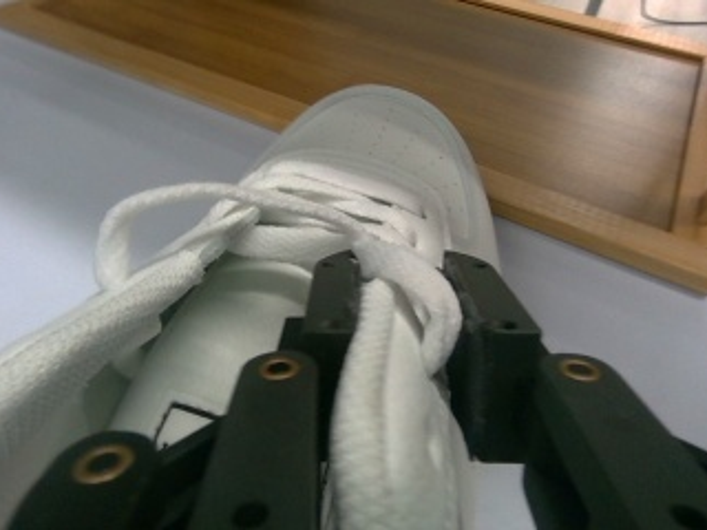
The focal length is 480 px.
does the spot at pixel (703, 257) exceed 130 mm in distance from the camera
Reply YES or NO.
YES
Where in the image can you see the sneaker?
(367, 155)
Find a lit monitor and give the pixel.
no lit monitor in view
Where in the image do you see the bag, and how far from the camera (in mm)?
no bag in this image
